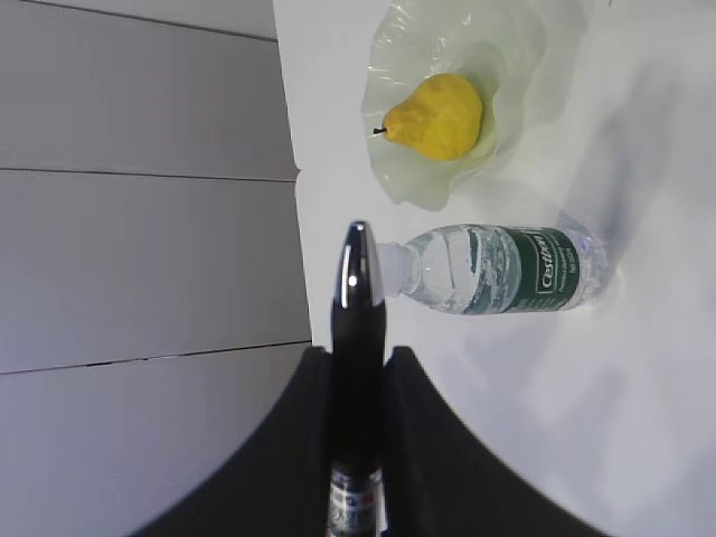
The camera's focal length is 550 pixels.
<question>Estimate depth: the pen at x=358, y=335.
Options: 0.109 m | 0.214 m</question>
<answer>0.109 m</answer>
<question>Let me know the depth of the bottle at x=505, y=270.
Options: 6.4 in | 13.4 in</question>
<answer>13.4 in</answer>
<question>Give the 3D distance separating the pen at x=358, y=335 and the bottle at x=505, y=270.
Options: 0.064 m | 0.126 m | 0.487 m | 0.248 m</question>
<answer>0.248 m</answer>
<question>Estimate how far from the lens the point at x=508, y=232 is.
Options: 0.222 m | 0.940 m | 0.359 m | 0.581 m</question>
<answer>0.359 m</answer>
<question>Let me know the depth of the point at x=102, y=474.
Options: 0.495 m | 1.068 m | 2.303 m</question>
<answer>1.068 m</answer>
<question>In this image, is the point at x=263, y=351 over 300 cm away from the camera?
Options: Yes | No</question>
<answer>No</answer>
